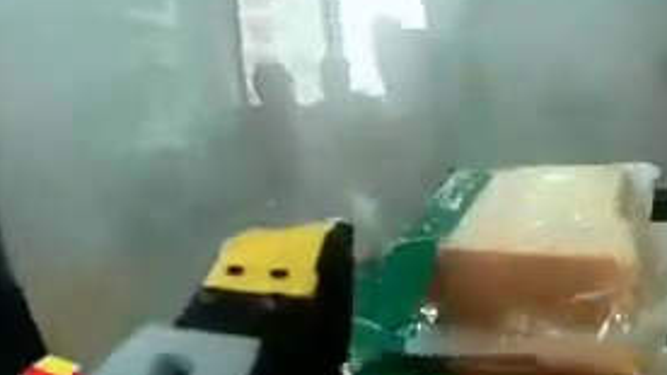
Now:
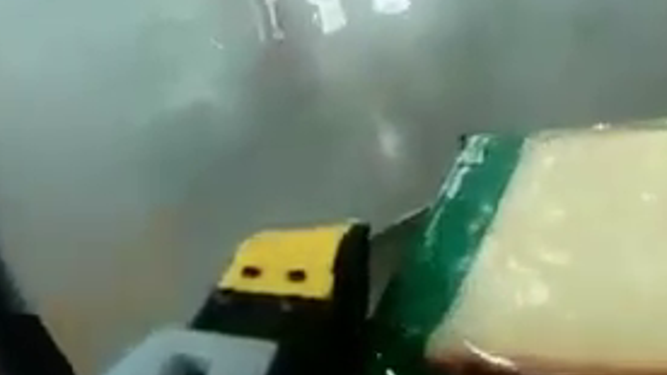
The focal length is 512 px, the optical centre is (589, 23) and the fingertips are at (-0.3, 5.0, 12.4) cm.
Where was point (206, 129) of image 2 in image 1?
[182, 176]
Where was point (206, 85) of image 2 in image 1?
[184, 133]
